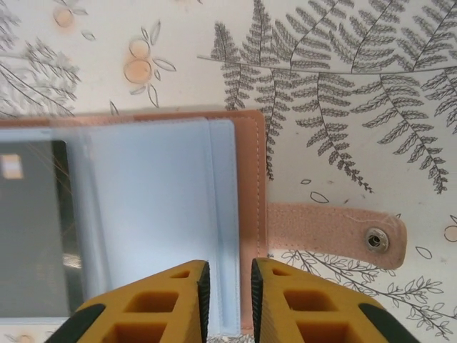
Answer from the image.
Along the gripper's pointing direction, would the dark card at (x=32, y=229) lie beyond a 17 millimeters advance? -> Yes.
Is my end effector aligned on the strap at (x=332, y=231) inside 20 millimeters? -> No.
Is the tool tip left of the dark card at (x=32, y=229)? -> No.
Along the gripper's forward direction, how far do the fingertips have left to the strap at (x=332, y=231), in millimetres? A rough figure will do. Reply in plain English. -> Approximately 29 millimeters.
